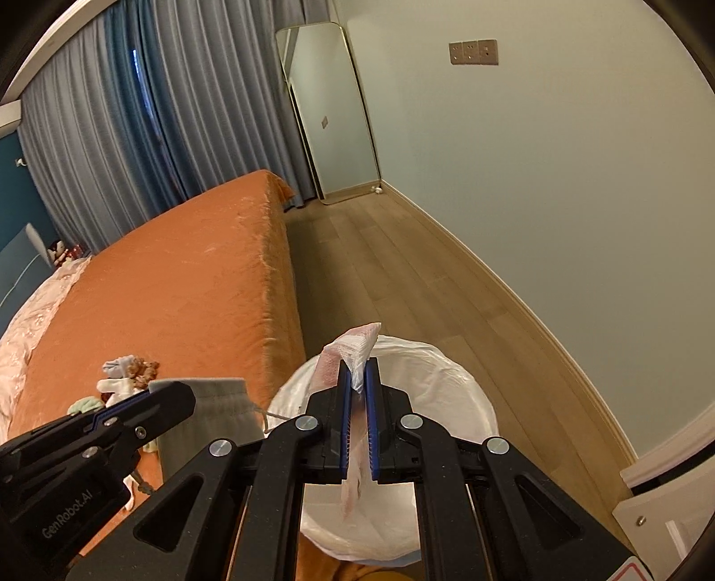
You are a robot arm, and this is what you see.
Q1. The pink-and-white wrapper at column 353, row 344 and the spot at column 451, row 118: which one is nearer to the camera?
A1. The pink-and-white wrapper at column 353, row 344 is closer to the camera.

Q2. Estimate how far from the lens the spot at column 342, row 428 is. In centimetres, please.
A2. Roughly 7.9 cm.

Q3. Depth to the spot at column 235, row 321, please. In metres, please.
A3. The depth is 0.488 m.

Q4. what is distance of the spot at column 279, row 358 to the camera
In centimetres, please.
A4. Somewhere near 46.2 cm.

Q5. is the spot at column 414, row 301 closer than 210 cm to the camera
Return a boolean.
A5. True

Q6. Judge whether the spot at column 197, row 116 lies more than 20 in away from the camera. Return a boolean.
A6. True

